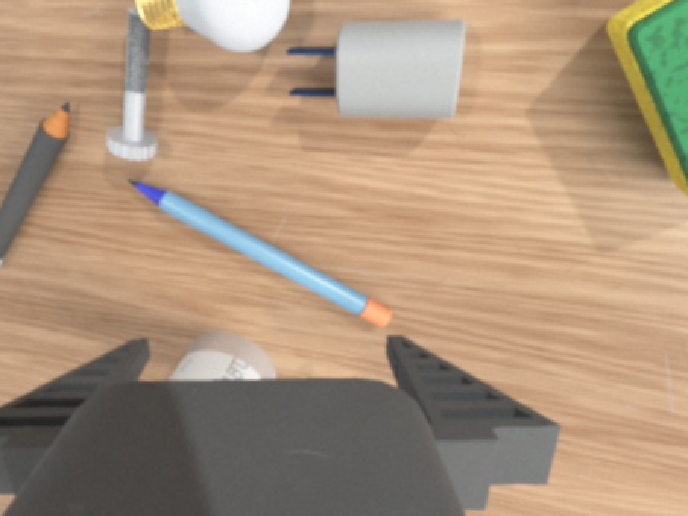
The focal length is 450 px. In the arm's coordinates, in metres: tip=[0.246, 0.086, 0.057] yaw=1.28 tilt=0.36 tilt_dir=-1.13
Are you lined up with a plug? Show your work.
Plug: pixel (394, 69)
Going straight down, the gripper lands at: (311, 251)
Gap right in the image: about 0.029 m
Gap up in the image: about 0.081 m
Image right, in the arm's axes = (cos(yaw), sin(yaw)) = (cos(1.28), sin(1.28)) = (0.287, 0.958)
Image up, in the arm's axes = (-sin(yaw), cos(yaw)) = (-0.958, 0.287)
Move = gap right * image right + gap up * image up = 0.029 * (0.287, 0.958) + 0.081 * (-0.958, 0.287) = (-0.069, 0.051) m
Goal = tip + move = (0.246, 0.086) + (-0.069, 0.051) = (0.177, 0.137) m
Distance to move = sqrt((-0.069)^2 + 0.051^2) = 0.086 m
Lined up (within 0.02 m)? 0.086 >= 0.02, so no
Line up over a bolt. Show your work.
Bolt: pixel (134, 103)
Going straight down, the gripper lands at: (311, 251)
Gap right in the image: about -0.066 m
Gap up in the image: about 0.064 m
Image right, in the arm's axes = (cos(yaw), sin(yaw)) = (cos(1.28), sin(1.28)) = (0.287, 0.958)
Image up, in the arm's axes = (-sin(yaw), cos(yaw)) = (-0.958, 0.287)
Move = gap right * image right + gap up * image up = -0.066 * (0.287, 0.958) + 0.064 * (-0.958, 0.287) = (-0.080, -0.045) m
Goal = tip + move = (0.246, 0.086) + (-0.080, -0.045) = (0.166, 0.041) m
Distance to move = sqrt((-0.080)^2 + (-0.045)^2) = 0.092 m
Lined up before the move (within 0.02 m)? 0.092 >= 0.02, so no
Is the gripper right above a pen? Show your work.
Pen: pixel (266, 254)
Going straight down, the gripper lands at: (311, 251)
Gap right in the image: about -0.018 m
Gap up in the image: about 0.001 m
Image right, in the arm's axes = (cos(yaw), sin(yaw)) = (cos(1.28), sin(1.28)) = (0.287, 0.958)
Image up, in the arm's axes = (-sin(yaw), cos(yaw)) = (-0.958, 0.287)
Move = gap right * image right + gap up * image up = -0.018 * (0.287, 0.958) + 0.001 * (-0.958, 0.287) = (-0.006, -0.017) m
Goal = tip + move = (0.246, 0.086) + (-0.006, -0.017) = (0.240, 0.069) m
Distance to move = sqrt((-0.006)^2 + (-0.017)^2) = 0.018 m
Lined up (within 0.02 m)? 0.018 < 0.02, so yes
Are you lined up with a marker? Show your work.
Marker: pixel (25, 187)
Going straight down, the gripper lands at: (311, 251)
Gap right in the image: about -0.134 m
Gap up in the image: about 0.022 m
Image right, in the arm's axes = (cos(yaw), sin(yaw)) = (cos(1.28), sin(1.28)) = (0.287, 0.958)
Image up, in the arm's axes = (-sin(yaw), cos(yaw)) = (-0.958, 0.287)
Move = gap right * image right + gap up * image up = -0.134 * (0.287, 0.958) + 0.022 * (-0.958, 0.287) = (-0.060, -0.122) m
Goal = tip + move = (0.246, 0.086) + (-0.060, -0.122) = (0.186, -0.036) m
Distance to move = sqrt((-0.060)^2 + (-0.122)^2) = 0.136 m
Lined up (within 0.02 m)? 0.136 >= 0.02, so no
